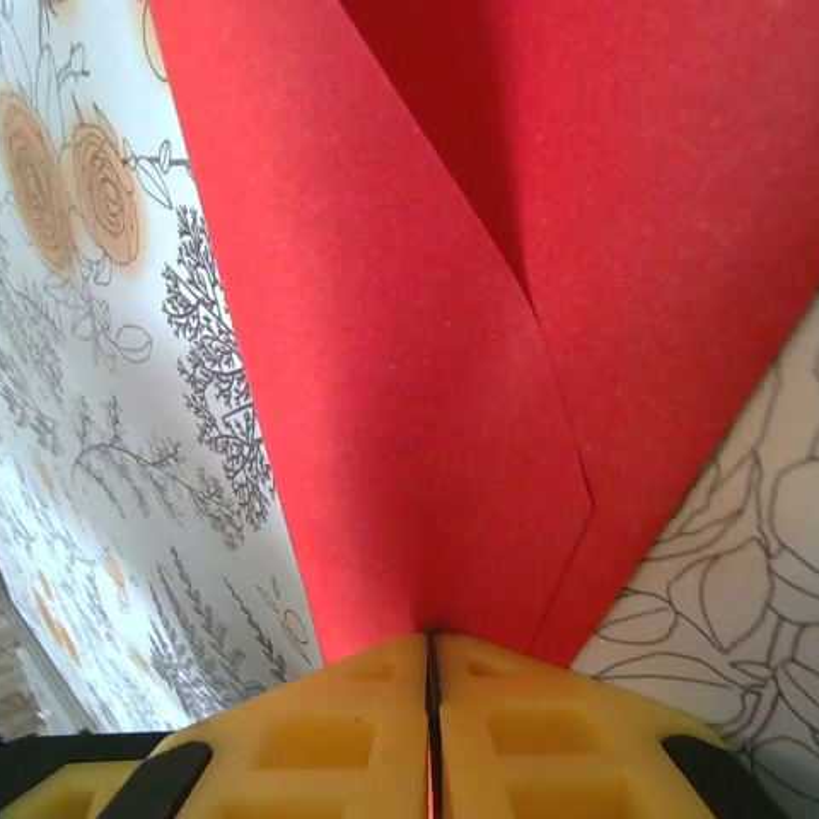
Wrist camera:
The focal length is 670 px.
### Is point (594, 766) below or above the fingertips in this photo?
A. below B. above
A

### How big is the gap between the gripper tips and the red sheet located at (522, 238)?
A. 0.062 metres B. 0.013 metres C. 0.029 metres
A

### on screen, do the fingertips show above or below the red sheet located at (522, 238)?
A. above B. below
B

